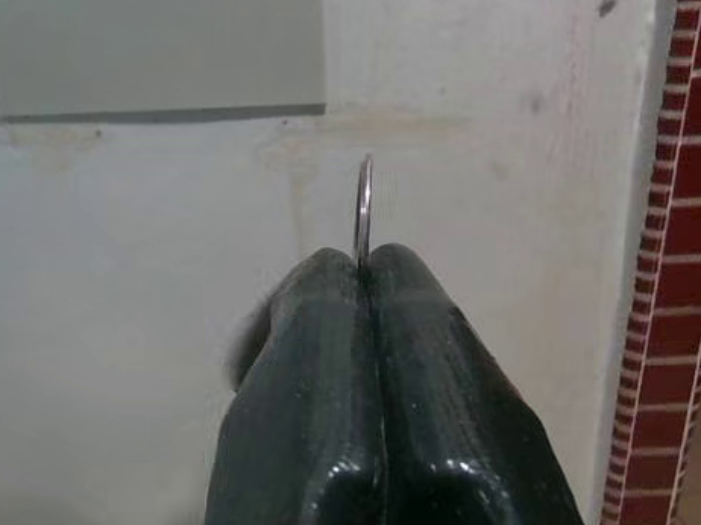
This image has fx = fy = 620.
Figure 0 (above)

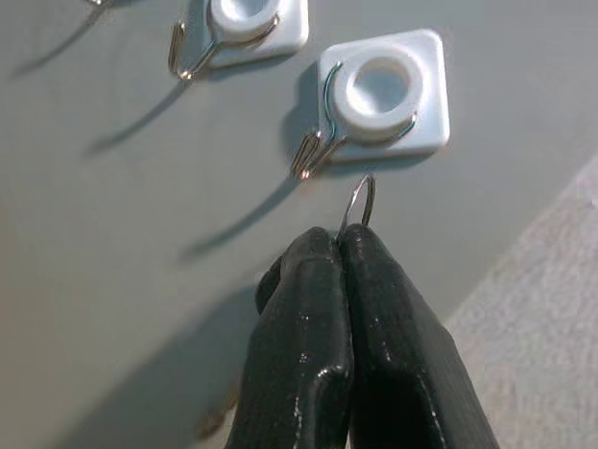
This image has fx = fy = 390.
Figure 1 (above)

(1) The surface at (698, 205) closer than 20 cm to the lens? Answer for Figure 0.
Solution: No
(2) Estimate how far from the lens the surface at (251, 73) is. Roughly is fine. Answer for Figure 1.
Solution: Its depth is about 13 cm.
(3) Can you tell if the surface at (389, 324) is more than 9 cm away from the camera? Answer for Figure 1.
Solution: No
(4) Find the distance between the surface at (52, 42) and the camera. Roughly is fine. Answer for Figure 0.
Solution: The surface at (52, 42) sits about 48 cm away.
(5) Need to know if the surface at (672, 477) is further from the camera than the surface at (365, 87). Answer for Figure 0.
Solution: Yes
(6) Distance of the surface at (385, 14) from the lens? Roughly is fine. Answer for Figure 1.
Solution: Approximately 12 cm.
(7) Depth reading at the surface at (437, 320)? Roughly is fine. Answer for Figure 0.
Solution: Depth: 7 cm.
